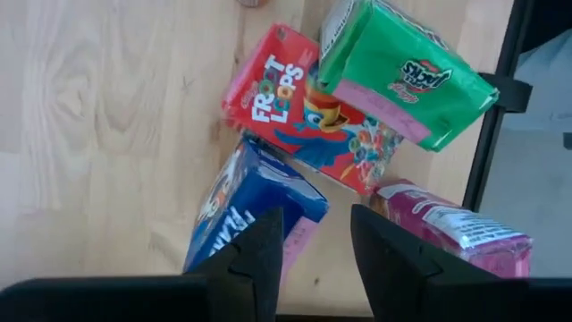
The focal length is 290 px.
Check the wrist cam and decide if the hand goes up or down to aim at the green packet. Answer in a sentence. Per the wrist feed, pointing the jaws at the green packet needs a move up.
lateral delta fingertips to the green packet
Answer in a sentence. Centering the tool tip on the green packet calls for a sideways translation of 3 cm right.
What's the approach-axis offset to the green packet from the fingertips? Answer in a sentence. Along the gripper's pointing direction, the green packet lies ahead of the fingertips by 3 cm.
